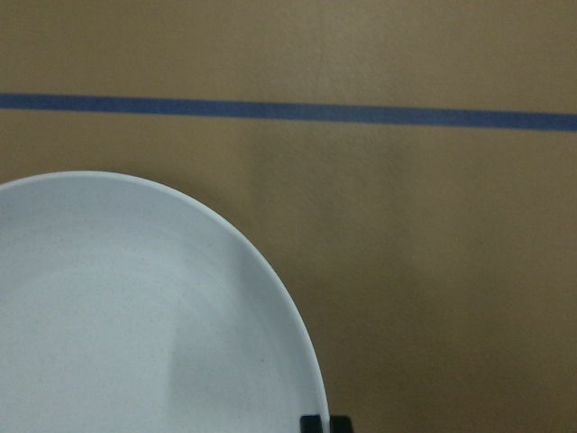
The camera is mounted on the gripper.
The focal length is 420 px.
* **the surface at (233, 176) depth estimate:** 8.6 inches
* **the surface at (109, 79) distance to camera:** 9.4 inches
* **real distance the surface at (109, 79) to the surface at (394, 45):** 6.4 inches
* **the surface at (99, 390) distance from viewpoint:** 7.8 inches
* **estimated depth of the surface at (12, 79):** 9.6 inches
* **distance camera to the surface at (394, 45):** 9.3 inches
* **Euclidean distance the surface at (233, 176) to the surface at (99, 390):** 4.8 inches
